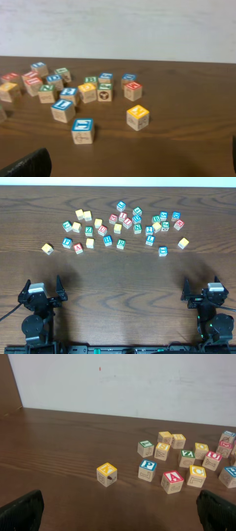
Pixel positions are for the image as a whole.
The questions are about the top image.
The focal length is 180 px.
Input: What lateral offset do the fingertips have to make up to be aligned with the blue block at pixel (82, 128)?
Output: Left by 9.0 centimetres
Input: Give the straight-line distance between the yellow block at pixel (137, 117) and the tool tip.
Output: 22.5 centimetres
